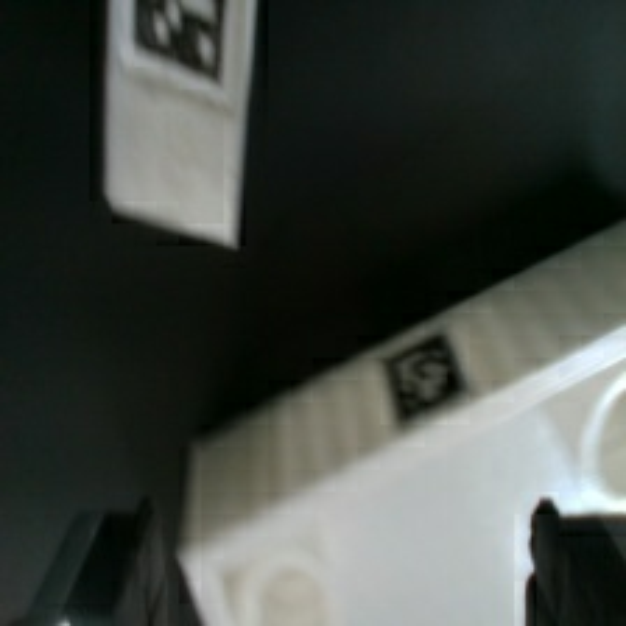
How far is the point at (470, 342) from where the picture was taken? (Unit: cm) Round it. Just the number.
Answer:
14
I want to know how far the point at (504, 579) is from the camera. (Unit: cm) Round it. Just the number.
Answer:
19
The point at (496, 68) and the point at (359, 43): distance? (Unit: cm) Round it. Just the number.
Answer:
4
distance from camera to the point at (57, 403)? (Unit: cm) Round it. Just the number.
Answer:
15
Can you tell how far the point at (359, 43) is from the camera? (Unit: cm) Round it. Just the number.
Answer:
13
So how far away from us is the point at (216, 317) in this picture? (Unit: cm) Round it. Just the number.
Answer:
15
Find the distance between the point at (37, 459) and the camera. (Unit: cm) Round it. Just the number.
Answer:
16
